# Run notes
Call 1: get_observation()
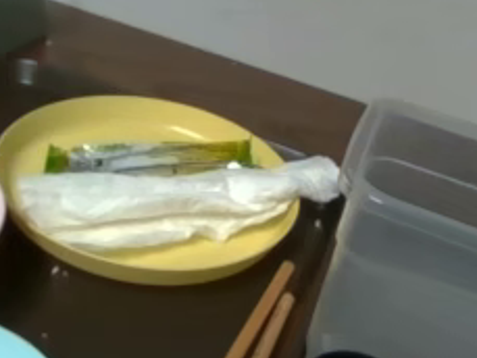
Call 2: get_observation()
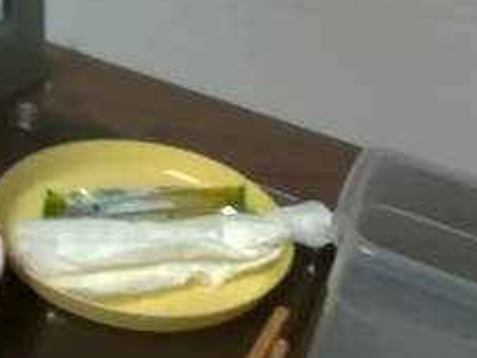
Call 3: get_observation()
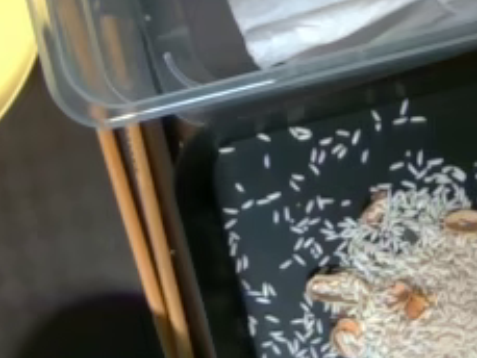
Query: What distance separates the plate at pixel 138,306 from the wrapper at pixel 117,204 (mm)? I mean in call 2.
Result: That's roughly 76 millimetres.
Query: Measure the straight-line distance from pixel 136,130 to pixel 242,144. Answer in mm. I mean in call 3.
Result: Roughly 49 millimetres.
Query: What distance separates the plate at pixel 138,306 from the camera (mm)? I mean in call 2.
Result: Its depth is about 379 millimetres.
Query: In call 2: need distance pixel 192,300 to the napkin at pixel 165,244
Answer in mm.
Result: My estimate is 36 millimetres.
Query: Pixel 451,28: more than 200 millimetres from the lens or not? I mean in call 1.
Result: Yes.
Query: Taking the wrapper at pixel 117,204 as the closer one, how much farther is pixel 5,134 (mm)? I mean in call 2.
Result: Approximately 84 millimetres.
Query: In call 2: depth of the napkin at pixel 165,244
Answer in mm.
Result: 392 millimetres from the camera.
